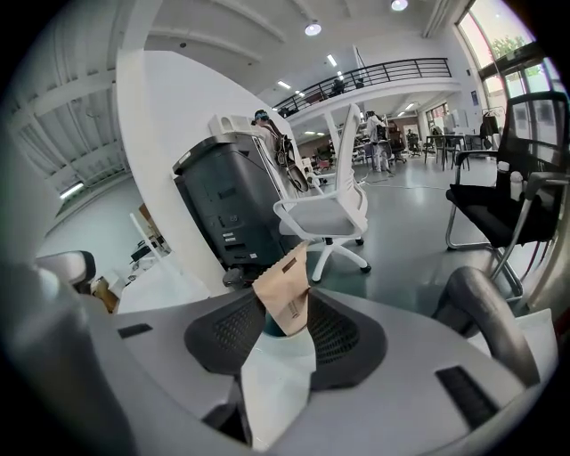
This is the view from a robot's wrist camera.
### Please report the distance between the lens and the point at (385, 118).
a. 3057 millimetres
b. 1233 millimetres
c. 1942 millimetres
a.

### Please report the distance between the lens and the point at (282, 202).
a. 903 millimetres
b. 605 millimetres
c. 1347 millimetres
b.

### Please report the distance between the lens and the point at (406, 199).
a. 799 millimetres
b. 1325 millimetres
b.

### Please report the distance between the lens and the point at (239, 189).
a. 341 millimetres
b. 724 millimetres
b.

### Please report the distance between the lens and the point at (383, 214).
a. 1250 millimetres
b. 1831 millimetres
a.

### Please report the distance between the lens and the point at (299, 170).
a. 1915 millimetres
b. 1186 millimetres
a.

